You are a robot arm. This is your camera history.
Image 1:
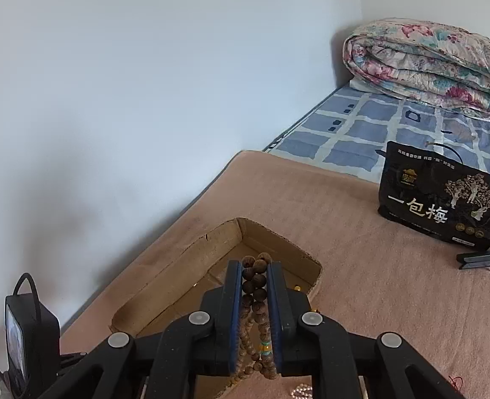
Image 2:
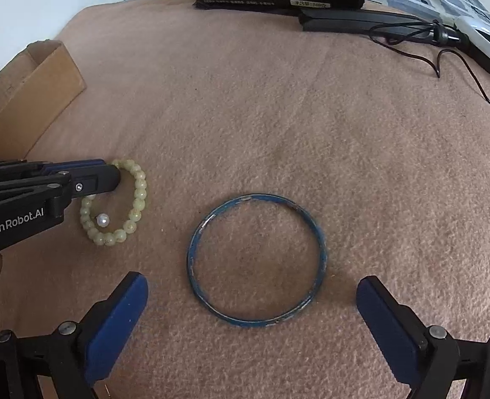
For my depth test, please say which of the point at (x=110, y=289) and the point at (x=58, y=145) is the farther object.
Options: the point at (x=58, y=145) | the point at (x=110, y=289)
the point at (x=58, y=145)
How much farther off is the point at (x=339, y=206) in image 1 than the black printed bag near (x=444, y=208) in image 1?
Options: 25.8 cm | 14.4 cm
14.4 cm
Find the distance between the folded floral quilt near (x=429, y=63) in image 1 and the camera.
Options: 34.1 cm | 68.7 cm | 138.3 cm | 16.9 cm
68.7 cm
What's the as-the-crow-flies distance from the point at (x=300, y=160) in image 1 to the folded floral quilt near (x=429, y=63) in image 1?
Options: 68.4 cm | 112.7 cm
68.4 cm
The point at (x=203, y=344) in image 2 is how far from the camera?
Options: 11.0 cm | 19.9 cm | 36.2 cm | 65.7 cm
11.0 cm
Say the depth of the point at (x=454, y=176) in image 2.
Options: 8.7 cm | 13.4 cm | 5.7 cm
13.4 cm
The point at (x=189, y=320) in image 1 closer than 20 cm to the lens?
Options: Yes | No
Yes
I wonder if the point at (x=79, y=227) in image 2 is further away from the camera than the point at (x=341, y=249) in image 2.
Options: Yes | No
Yes
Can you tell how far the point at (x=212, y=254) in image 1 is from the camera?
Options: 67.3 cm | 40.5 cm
40.5 cm
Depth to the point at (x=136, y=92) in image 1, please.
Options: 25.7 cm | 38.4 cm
38.4 cm
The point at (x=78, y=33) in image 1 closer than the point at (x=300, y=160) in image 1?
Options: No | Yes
Yes
